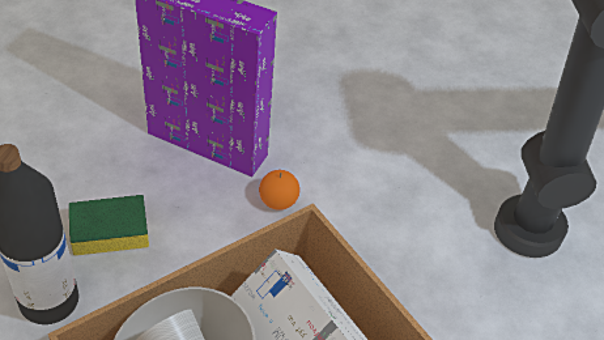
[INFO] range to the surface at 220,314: 1.06 meters
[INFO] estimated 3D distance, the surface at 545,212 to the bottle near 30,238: 0.71 meters
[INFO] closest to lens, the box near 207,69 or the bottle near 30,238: the bottle
